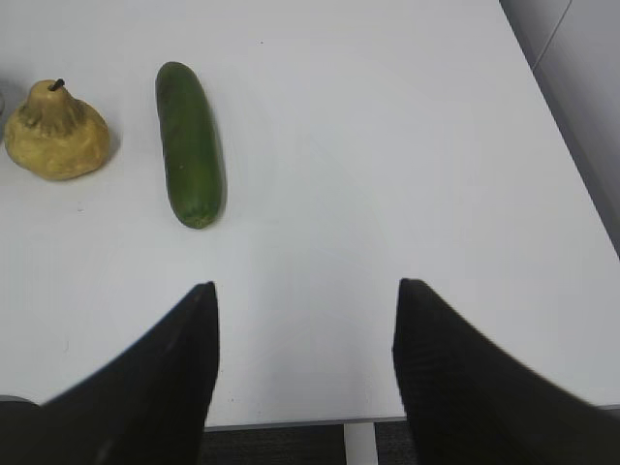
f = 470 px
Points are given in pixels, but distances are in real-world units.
| line length the spot at pixel x=481, y=337 to the spot at pixel x=499, y=50 | 0.520m. |
| extra depth of the spot at pixel x=99, y=74 over the spot at pixel x=37, y=239 | 0.102m. |
| closer: the spot at pixel x=142, y=139 or the spot at pixel x=499, y=50 | The spot at pixel x=142, y=139. |
| the spot at pixel x=481, y=337/the spot at pixel x=168, y=85 farther from lens | The spot at pixel x=168, y=85. |
| Euclidean distance the spot at pixel x=142, y=139 to the spot at pixel x=99, y=74 | 0.095m. |
